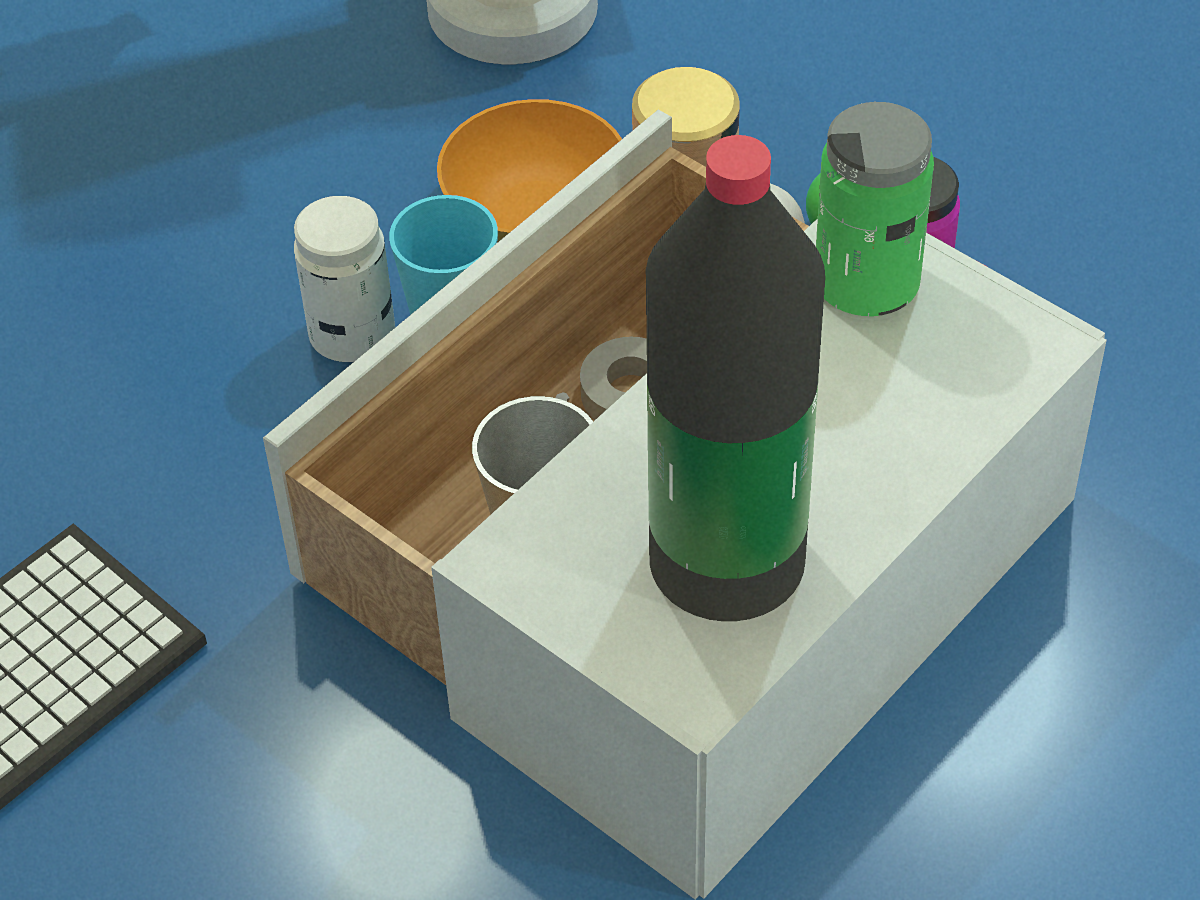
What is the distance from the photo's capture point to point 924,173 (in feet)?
4.663

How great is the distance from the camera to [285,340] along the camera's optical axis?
5.595 ft

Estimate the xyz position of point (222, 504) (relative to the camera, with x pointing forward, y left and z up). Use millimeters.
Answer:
(1615, 248, -36)

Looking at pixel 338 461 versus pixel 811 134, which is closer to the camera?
pixel 338 461

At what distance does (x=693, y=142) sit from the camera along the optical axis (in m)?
1.671

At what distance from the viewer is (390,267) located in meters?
1.747

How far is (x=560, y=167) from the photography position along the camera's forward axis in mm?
1796

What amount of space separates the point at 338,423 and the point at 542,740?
23.3 centimetres

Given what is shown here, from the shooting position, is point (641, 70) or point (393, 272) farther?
point (641, 70)

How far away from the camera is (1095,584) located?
5.112 ft

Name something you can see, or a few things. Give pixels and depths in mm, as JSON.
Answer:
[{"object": "bottle", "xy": [732, 392], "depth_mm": 1206}]

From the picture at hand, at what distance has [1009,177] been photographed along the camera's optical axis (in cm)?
179.0

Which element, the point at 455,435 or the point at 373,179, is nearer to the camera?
the point at 455,435

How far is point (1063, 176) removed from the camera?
178.9 centimetres

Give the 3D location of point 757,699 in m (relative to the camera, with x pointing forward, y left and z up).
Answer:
(1.324, -0.085, -0.134)

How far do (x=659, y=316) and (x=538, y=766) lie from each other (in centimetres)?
37.1

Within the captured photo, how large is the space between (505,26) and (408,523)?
0.456 metres

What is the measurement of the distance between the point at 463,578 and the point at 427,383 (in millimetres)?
199
